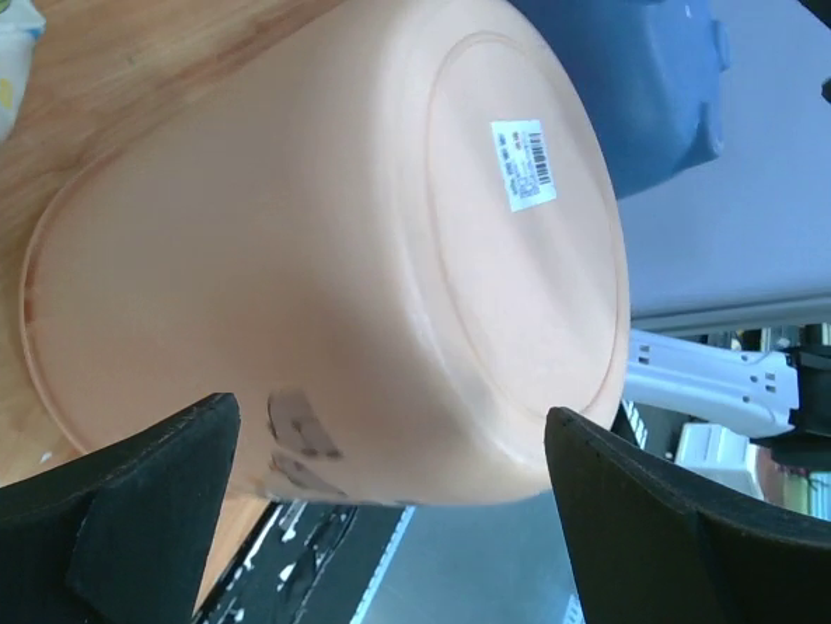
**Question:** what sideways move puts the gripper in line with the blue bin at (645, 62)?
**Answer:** Right 146 millimetres.

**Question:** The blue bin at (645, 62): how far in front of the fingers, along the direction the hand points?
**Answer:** 255 millimetres.

